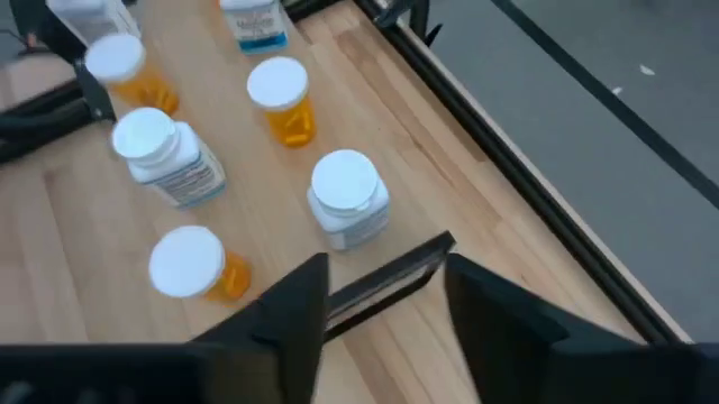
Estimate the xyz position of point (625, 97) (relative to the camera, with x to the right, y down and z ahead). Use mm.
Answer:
(1082, -434, 1460)

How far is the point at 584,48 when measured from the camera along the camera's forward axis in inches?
61.41

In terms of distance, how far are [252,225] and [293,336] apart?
245mm

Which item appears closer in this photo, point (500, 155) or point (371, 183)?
point (371, 183)

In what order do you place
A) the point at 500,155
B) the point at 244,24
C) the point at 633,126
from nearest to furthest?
the point at 244,24, the point at 500,155, the point at 633,126

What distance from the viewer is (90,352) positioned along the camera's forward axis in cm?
3.5

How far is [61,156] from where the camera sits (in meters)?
0.51

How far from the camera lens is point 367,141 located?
32.4 centimetres

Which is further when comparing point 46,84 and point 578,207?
point 578,207

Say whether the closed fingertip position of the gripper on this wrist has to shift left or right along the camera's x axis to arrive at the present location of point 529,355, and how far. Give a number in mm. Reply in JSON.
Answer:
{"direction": "right", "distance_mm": 20}

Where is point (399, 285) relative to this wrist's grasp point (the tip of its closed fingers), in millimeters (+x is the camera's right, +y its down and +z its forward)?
(20, 41, 159)

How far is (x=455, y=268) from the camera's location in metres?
0.10

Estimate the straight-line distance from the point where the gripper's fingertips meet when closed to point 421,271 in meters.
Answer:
0.16

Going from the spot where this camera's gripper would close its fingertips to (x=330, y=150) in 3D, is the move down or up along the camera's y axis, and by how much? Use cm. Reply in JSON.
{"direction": "up", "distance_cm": 6.6}

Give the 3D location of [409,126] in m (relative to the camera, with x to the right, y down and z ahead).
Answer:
(0.071, -0.106, 0.497)

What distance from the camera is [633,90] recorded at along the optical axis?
1469mm

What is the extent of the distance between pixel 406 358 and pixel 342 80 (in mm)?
380

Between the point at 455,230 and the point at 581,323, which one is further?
the point at 455,230

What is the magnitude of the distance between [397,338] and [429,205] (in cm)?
16.1

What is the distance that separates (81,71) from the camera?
515 mm

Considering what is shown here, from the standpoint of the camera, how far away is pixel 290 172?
31.7 cm

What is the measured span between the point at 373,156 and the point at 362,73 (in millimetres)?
262

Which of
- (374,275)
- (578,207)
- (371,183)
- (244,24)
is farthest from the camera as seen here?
(578,207)

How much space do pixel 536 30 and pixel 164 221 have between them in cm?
180.1

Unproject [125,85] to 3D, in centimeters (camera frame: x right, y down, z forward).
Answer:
(-18.7, -9.6, 29.3)

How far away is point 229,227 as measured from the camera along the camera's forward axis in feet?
0.99

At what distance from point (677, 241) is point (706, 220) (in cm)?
13.7
